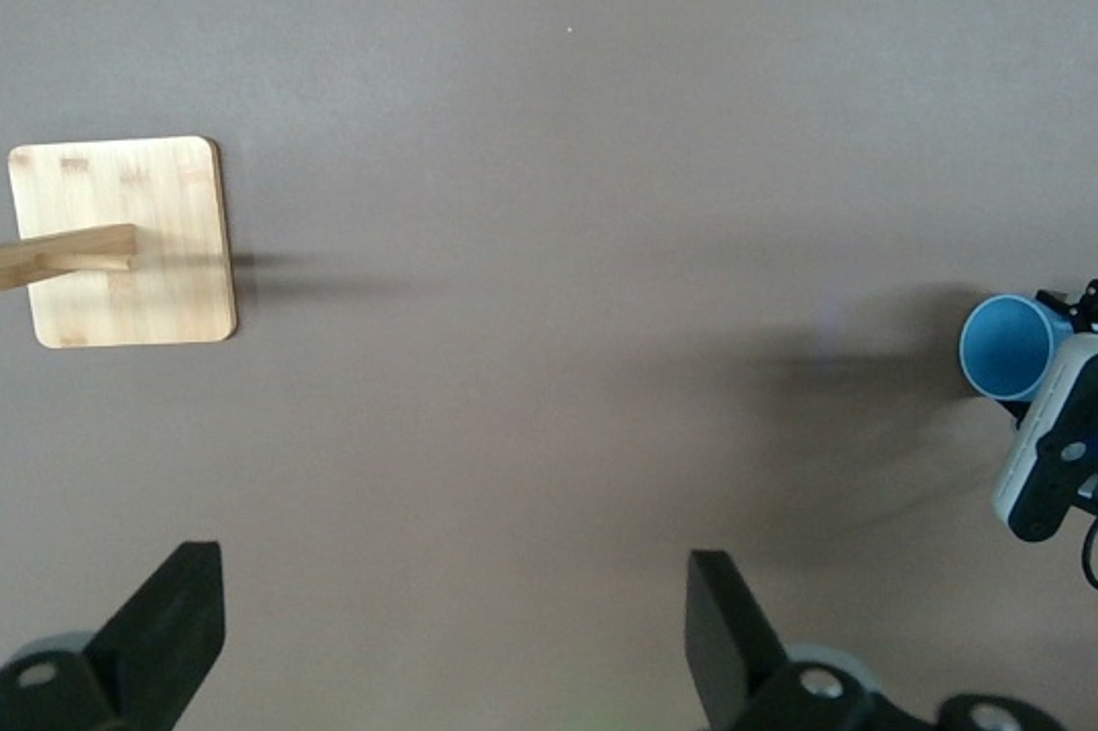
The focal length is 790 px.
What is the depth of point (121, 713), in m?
0.111
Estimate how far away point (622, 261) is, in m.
0.613
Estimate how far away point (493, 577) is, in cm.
66.2
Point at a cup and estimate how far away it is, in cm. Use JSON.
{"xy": [1009, 347], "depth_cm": 56.1}
